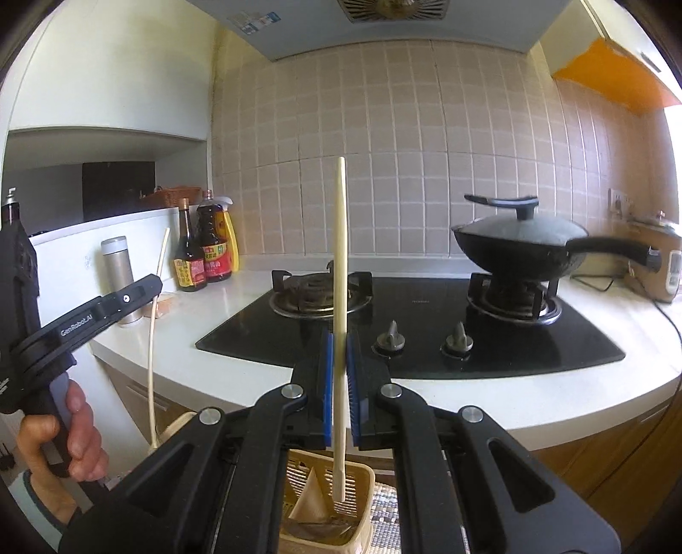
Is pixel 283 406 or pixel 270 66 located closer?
pixel 283 406

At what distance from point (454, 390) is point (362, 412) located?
0.25m

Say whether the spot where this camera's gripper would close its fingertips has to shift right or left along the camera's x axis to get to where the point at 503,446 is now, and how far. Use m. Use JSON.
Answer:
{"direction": "right", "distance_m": 0.044}

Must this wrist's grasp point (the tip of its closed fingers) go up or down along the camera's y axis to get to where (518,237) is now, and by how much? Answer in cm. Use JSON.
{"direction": "up", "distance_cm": 9.9}

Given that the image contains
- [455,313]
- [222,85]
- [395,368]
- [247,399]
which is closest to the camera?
[247,399]

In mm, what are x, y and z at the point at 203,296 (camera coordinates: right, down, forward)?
(-374, 51, 643)

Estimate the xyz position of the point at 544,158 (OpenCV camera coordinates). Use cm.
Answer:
(63.2, -37.0, 56.6)

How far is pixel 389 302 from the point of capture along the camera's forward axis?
0.54 m

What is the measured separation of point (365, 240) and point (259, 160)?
44.8 cm

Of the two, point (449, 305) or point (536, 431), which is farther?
point (449, 305)

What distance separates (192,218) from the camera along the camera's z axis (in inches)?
27.36

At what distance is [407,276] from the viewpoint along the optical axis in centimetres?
71.2

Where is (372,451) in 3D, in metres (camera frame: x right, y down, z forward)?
(0.034, 0.186, 0.234)

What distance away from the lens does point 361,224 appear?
0.78 m

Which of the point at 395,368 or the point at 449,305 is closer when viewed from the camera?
the point at 395,368

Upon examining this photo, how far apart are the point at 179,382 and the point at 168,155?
38.89 inches

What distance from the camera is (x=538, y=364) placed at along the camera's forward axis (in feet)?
0.89

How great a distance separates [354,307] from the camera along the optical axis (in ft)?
1.66

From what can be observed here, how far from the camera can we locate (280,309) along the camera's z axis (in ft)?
1.71

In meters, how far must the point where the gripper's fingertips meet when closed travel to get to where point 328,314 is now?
0.36

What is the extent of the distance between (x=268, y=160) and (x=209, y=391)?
29.02 inches

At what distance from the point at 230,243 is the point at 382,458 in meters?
0.79

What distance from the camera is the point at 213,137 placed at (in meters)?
0.80

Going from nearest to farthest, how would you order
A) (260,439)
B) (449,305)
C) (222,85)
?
(260,439), (449,305), (222,85)

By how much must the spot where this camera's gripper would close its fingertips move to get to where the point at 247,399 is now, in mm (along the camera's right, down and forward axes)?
(-112, 109, 144)

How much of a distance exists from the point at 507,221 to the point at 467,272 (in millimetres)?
295

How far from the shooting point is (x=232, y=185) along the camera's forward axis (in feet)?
2.75
